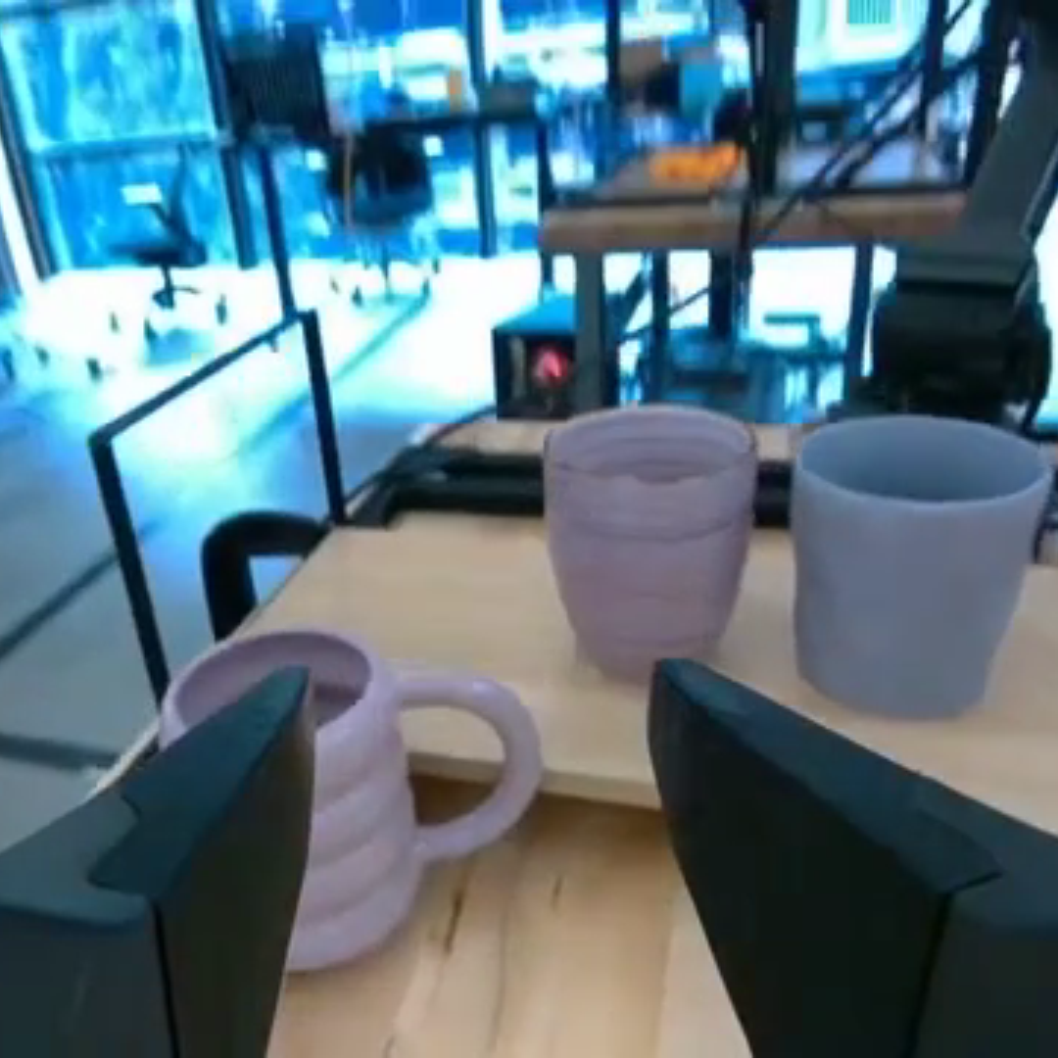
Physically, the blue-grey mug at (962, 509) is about 12 cm in length.
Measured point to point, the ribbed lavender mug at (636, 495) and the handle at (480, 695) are 10 cm apart.
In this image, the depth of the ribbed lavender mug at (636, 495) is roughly 36 cm.
